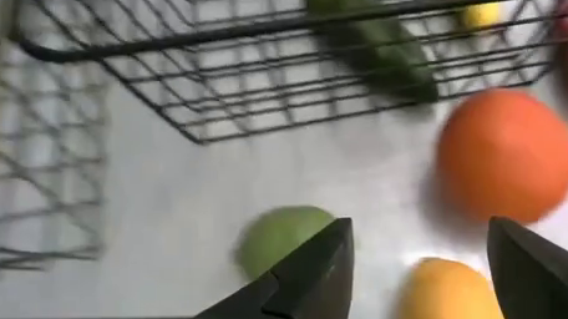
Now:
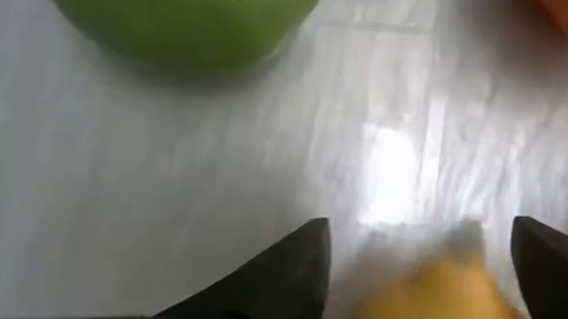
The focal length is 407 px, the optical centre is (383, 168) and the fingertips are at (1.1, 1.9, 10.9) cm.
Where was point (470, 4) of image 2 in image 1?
[411, 200]
